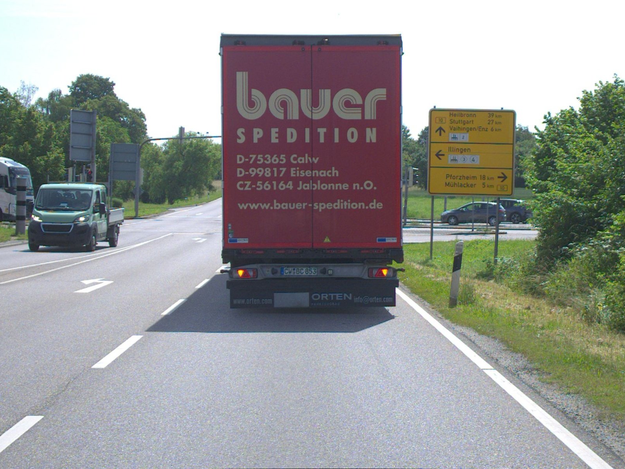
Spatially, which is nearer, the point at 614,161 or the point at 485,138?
the point at 614,161

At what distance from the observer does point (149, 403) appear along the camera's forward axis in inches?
411

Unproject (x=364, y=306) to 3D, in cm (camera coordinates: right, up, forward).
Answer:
(72, -99, 1864)

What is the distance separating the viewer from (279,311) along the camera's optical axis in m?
19.2

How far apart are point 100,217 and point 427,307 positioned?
24.4 metres

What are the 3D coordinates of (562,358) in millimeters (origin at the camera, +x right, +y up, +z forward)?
(2511, -1236, 13417)

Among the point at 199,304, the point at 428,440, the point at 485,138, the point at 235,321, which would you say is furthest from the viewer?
the point at 485,138

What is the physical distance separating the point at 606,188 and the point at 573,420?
2044 centimetres

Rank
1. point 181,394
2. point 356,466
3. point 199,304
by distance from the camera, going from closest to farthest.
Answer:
point 356,466
point 181,394
point 199,304

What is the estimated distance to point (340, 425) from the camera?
30.5 ft

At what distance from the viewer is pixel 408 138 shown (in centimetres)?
1854

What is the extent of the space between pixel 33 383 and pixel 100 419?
2052 mm

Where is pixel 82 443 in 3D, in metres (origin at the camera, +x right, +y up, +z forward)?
(-1.47, -1.32, 8.57)

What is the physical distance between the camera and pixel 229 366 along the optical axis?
12872mm

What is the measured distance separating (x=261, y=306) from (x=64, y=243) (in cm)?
2545

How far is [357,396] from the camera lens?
10707mm

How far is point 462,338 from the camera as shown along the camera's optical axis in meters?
15.6

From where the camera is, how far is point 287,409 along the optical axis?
1011cm

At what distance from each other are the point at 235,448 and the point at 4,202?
7247 centimetres

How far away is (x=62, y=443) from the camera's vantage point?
28.0ft

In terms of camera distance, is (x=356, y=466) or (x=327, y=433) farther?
(x=327, y=433)

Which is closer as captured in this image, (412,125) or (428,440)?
(428,440)

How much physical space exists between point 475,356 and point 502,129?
84.9 ft
